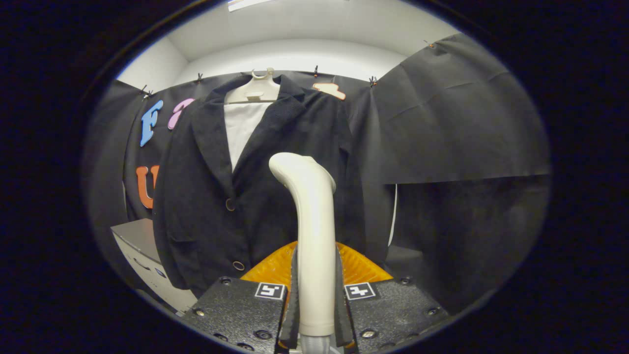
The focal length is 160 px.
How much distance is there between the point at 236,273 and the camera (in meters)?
0.204

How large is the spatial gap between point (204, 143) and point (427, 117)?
28.19 inches

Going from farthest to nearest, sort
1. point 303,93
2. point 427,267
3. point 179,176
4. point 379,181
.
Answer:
point 379,181, point 427,267, point 303,93, point 179,176

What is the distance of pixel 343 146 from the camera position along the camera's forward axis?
0.289 metres

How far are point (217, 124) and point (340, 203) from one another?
0.280m

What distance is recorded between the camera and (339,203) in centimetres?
27.2

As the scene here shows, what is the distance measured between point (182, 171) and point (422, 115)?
0.783m

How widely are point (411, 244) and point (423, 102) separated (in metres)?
0.749

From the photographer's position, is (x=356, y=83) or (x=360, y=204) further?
(x=356, y=83)

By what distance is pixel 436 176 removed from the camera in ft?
1.530

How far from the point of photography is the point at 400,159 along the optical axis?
0.651m

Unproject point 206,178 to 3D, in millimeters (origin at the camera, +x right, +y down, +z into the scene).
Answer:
(-180, -9, 217)

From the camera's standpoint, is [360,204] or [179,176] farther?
[360,204]

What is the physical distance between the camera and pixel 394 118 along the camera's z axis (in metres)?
0.664

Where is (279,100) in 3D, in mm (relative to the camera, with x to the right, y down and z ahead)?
(-72, -182, 262)

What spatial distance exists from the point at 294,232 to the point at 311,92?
33.4 centimetres

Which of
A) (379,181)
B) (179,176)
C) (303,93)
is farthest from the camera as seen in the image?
(379,181)

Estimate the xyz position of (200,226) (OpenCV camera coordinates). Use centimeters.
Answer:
(-19.2, 8.2, 20.4)

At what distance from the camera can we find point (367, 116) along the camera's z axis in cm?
84.2

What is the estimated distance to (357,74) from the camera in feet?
2.788

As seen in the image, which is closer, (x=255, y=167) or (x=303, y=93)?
(x=255, y=167)

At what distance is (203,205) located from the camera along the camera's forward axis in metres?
0.211

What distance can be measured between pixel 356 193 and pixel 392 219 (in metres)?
0.592
